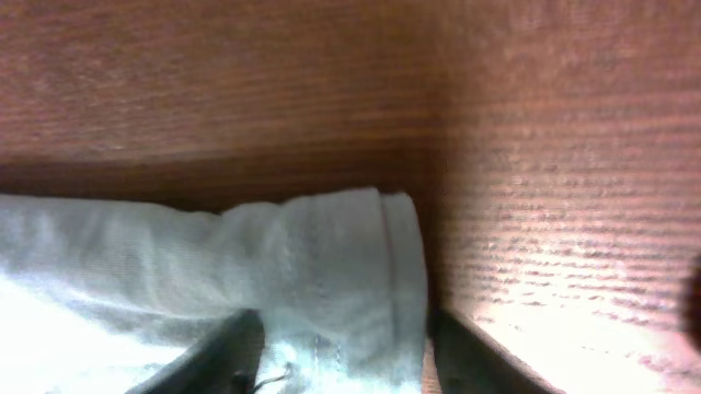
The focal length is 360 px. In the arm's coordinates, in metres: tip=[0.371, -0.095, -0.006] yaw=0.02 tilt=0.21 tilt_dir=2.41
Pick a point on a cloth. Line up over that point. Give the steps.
Cloth: at (129, 274)
Where the gripper would land: (346, 326)
Error right in the image ≈ -0.059 m
Error up in the image ≈ 0.012 m
Image right, in the arm's axes = (cos(yaw), sin(yaw)) = (cos(0.02), sin(0.02)) = (1.000, 0.020)
Image up, in the arm's axes = (-sin(yaw), cos(yaw)) = (-0.020, 1.000)
Move = error right × image right + error up × image up = -0.059 × (1.000, 0.020) + 0.012 × (-0.020, 1.000) = (-0.059, 0.011) m
Target = tip + move = (0.371, -0.095) + (-0.059, 0.011) = (0.312, -0.084) m
Distance to move = √((-0.059)² + 0.011²) = 0.060 m
Lined up to begin with (within 0.02 m)? 0.060 ≥ 0.02, so no
